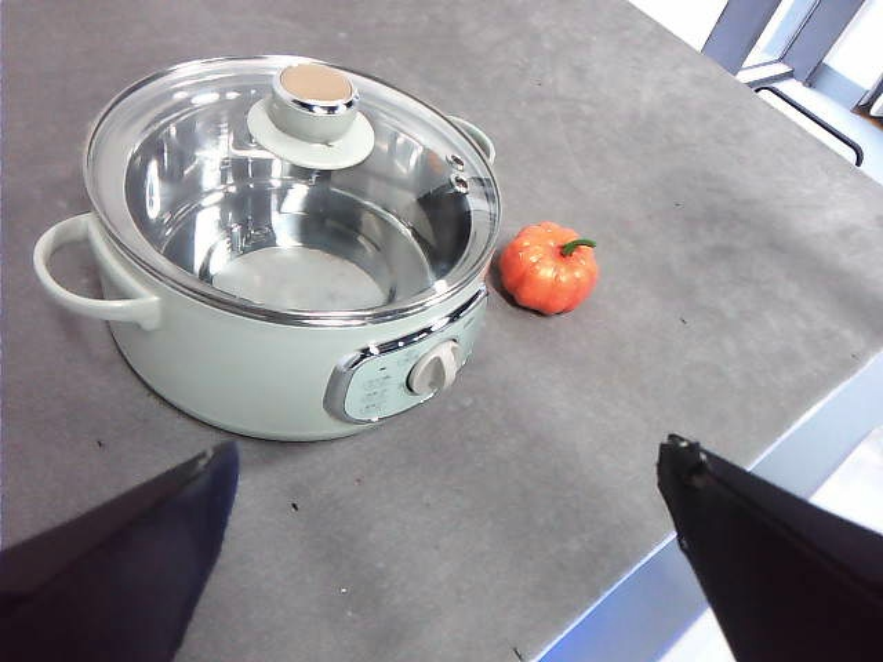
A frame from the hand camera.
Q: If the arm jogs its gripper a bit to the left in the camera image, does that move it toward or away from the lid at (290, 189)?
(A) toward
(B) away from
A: A
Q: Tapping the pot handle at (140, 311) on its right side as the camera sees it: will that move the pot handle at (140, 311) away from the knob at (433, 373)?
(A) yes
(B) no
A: A
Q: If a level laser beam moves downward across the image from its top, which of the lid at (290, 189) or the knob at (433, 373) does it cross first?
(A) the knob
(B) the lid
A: B
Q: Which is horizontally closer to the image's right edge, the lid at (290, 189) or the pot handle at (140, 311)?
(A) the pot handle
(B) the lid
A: B
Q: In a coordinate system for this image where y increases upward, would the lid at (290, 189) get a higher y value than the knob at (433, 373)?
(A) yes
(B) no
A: A
